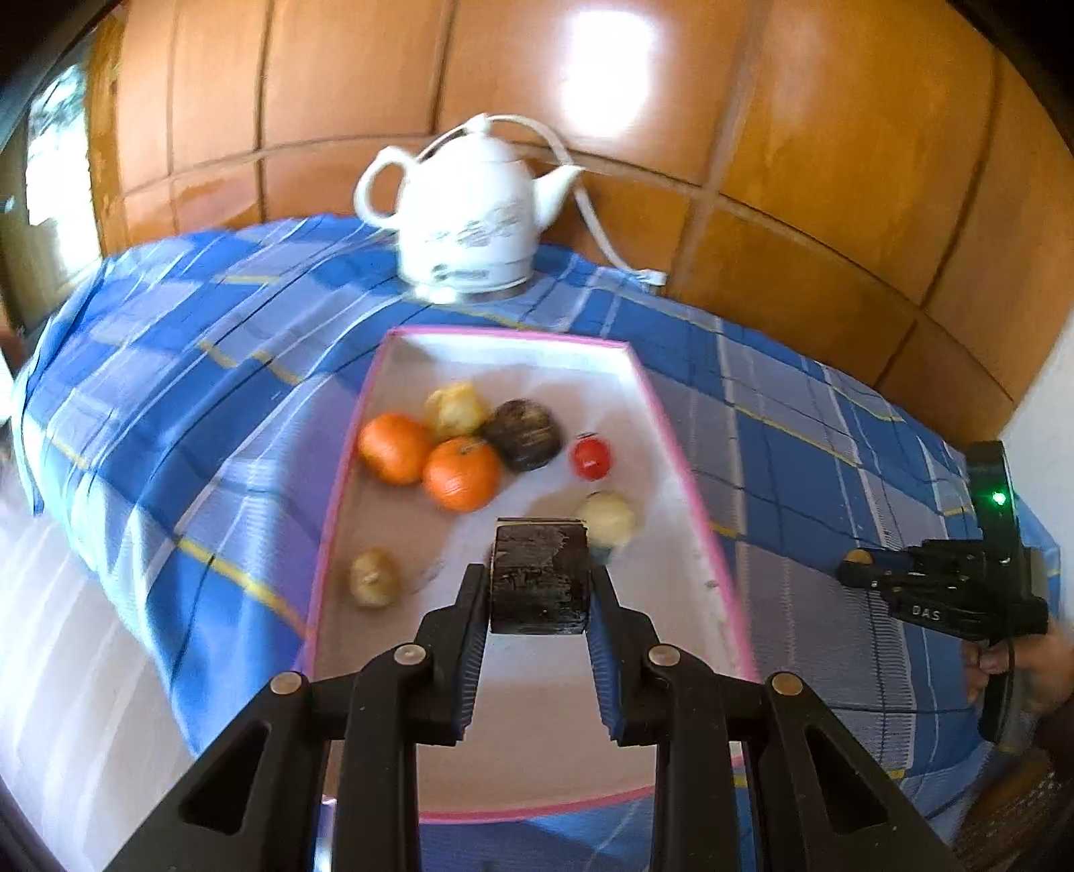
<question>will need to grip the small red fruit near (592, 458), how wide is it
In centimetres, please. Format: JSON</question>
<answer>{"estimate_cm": 2.5}</answer>
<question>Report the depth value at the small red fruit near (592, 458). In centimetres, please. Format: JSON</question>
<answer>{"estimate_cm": 23.9}</answer>
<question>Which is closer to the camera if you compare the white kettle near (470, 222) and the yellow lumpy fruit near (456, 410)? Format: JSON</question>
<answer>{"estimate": "yellow lumpy fruit"}</answer>
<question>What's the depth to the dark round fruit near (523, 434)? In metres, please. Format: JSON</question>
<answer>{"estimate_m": 0.239}</answer>
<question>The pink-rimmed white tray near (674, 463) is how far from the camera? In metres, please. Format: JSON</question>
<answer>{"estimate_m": 0.240}</answer>
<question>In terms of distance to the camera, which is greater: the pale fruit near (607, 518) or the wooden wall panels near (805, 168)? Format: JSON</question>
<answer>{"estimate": "wooden wall panels"}</answer>
